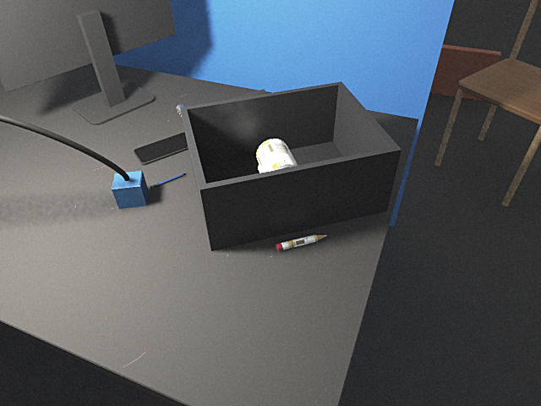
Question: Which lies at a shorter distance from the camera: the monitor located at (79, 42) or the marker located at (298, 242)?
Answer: the marker

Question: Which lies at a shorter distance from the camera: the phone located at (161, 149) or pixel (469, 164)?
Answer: the phone located at (161, 149)

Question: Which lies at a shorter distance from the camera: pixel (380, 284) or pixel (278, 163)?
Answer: pixel (278, 163)

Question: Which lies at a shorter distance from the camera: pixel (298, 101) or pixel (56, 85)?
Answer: pixel (298, 101)

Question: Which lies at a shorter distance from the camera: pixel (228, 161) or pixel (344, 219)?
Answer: pixel (344, 219)

